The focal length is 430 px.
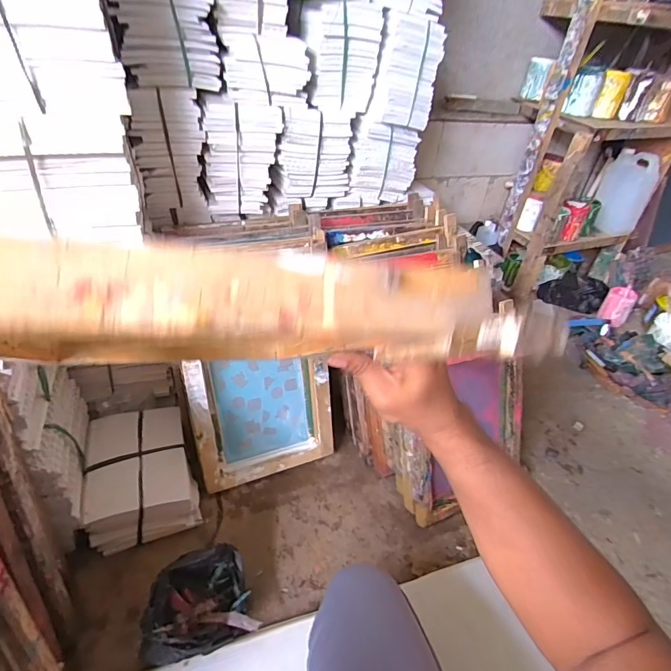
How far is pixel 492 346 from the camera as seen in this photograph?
188mm

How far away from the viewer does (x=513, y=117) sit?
148.7cm

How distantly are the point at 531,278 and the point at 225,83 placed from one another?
131.9 cm

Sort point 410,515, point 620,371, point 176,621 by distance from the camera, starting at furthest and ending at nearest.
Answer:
point 620,371
point 410,515
point 176,621

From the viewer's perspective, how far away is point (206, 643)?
2.239ft

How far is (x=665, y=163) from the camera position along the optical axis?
56.81 inches

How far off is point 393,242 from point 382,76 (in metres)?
0.393

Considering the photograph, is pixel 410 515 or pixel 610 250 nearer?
pixel 410 515

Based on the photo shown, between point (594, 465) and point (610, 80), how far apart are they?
1.117m

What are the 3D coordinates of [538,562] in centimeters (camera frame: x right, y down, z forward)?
(16.8, 18.8, 35.7)

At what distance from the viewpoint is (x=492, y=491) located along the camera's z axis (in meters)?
0.374

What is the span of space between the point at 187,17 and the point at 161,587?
1.055 metres

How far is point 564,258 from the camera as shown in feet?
6.092

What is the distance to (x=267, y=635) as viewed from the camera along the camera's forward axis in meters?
0.738

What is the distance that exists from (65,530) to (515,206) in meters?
1.641

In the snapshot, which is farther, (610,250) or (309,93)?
(610,250)

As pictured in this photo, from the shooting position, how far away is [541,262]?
166.7 cm

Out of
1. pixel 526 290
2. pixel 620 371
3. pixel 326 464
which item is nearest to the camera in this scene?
pixel 326 464

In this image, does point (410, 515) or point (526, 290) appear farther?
point (526, 290)

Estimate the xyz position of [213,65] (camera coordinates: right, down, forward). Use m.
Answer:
(-0.262, -0.579, 0.926)

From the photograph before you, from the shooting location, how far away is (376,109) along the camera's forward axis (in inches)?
42.66

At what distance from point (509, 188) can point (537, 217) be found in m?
0.151

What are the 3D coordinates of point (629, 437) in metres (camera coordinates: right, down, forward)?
(0.816, 0.283, 1.198)
